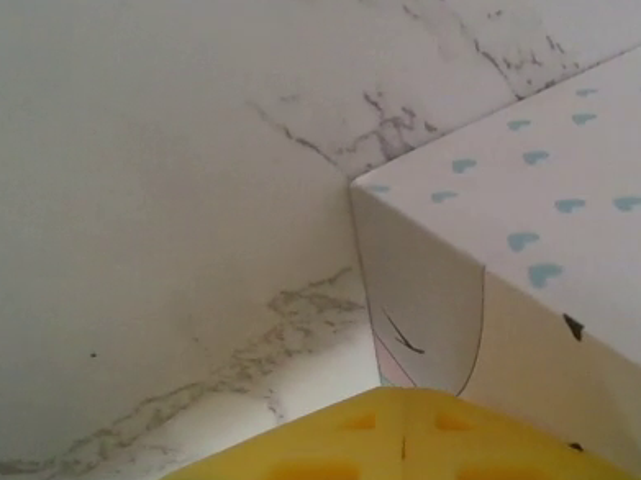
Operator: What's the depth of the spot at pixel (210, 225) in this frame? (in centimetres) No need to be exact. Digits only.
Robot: 8
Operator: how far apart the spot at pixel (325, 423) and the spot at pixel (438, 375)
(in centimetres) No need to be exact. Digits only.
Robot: 2
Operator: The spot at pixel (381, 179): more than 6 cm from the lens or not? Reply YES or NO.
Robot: YES
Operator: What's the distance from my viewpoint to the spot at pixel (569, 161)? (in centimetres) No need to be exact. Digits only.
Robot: 8
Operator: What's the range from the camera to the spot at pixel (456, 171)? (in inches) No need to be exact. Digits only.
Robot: 3
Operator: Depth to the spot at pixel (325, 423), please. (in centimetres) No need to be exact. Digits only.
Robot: 8
